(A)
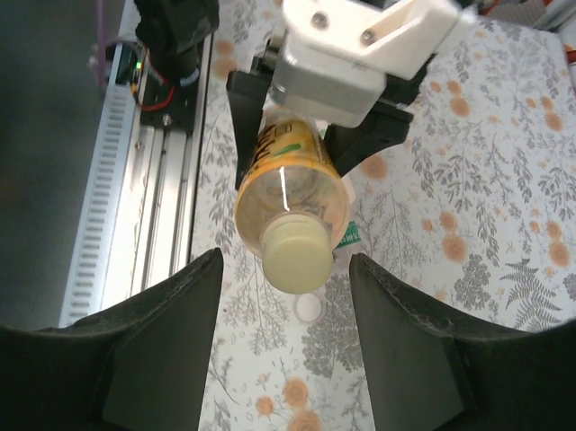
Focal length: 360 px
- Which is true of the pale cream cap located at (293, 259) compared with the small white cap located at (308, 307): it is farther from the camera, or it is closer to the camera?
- closer
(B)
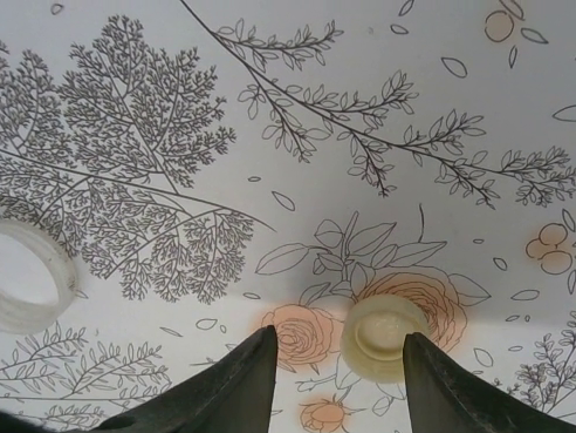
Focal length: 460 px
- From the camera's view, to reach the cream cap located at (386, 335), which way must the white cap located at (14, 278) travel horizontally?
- right
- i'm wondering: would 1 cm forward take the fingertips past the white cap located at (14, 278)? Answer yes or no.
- no
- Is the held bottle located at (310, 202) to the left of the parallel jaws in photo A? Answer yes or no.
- no
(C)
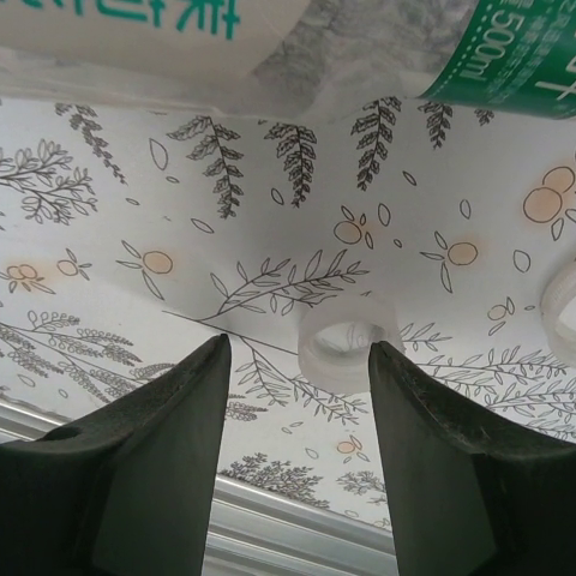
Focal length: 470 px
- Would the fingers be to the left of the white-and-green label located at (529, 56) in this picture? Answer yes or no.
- yes
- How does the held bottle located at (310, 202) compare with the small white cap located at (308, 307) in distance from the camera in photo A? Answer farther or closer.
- closer
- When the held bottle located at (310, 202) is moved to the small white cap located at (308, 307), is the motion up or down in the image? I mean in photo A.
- down
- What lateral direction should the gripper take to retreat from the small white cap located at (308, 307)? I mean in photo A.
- left
